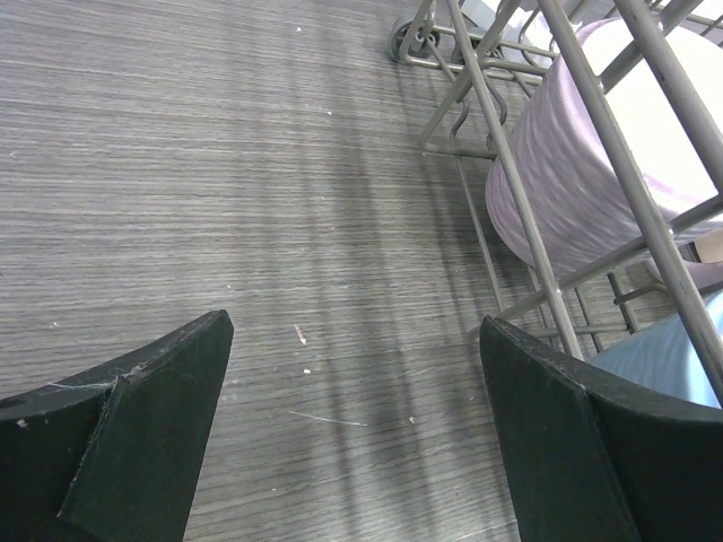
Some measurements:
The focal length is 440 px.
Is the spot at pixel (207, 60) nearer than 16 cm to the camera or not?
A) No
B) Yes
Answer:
A
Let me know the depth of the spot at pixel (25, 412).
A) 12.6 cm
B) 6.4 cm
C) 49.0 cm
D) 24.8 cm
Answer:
B
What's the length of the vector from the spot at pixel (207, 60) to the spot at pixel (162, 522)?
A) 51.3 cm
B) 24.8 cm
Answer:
B
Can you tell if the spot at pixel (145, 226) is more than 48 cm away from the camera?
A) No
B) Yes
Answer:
A
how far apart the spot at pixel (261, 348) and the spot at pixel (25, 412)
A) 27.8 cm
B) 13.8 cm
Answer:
B
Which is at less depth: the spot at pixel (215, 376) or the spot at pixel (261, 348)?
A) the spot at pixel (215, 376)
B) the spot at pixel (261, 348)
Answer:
A
